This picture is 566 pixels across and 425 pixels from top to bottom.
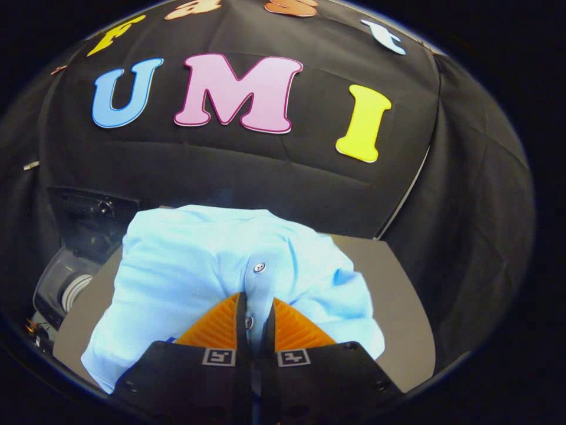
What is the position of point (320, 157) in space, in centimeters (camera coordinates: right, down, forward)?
(12.2, -19.8, 58.5)

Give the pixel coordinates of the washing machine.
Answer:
[71, 277]

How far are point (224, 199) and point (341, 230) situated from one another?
472mm

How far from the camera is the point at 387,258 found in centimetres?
27.0

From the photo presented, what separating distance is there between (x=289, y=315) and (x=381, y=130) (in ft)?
2.18

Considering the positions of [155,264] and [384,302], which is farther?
[384,302]

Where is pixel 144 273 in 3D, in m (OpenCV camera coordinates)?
(-0.113, 0.058, 0.123)

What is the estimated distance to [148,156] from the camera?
509 millimetres

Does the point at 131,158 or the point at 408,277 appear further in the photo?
the point at 408,277

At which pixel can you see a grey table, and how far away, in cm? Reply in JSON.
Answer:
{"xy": [395, 295], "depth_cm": 20.4}

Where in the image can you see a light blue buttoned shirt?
(206, 271)

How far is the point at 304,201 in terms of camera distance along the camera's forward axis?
669mm

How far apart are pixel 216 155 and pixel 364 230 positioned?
0.66 meters

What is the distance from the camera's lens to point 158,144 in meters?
0.50

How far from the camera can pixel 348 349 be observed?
0.06m

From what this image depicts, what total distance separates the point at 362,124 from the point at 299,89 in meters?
0.23

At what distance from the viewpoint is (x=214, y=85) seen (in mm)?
423

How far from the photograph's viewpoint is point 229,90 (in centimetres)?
44.0

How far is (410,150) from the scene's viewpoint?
1.885 feet

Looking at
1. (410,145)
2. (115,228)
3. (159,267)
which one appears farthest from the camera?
(410,145)
